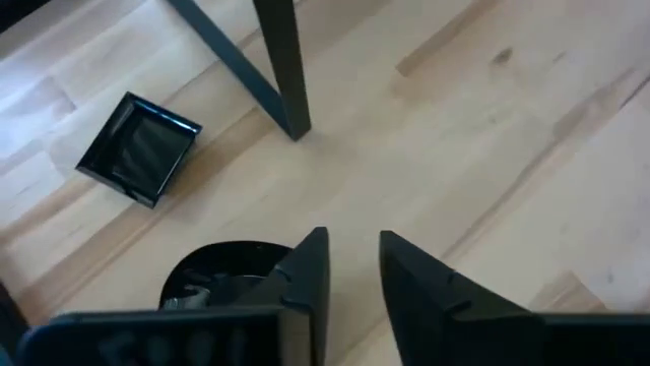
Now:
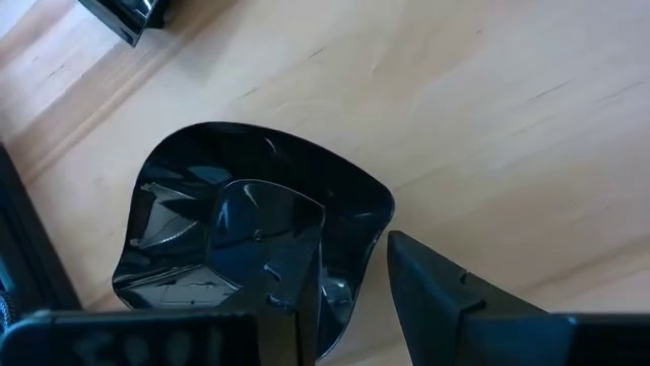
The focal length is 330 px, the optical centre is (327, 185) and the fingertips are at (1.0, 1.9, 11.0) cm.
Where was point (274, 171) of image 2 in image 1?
[257, 266]
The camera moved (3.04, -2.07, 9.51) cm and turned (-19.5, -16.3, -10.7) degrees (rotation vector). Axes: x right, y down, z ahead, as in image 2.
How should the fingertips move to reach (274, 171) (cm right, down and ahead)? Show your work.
Match in image 1: (257, 266)
Lens distortion: small
Without the rotation = (257, 266) rotated by (19.5, 16.3, 10.7) degrees = (350, 146)
Shift in x = 350 - 274 = 76 px
Pixels from centre = 350 - 327 = 23 px
Depth = (focal length * move right - pixels from centre * move ahead) / shift = (330 * 3.04 - 23 * 9.51) / 76 = (1003.2 - 218.73) / 76 = 784.47 / 76 = 10.3 cm
Right of the camera = (x - centre x) * depth / focal length = (274 - 327) * 10.3 / 330 = -1.7 cm
Down from the camera = (y - centre y) * depth / focal length = (171 - 185) * 10.3 / 330 = -0.4 cm
From the fingertips = (right, down, depth) - fingertips = (-1.7, -0.4, 10.3) - (1.0, 1.9, 11.0) = (-2.7, -2.3, -0.7) cm
Between the fingers? no
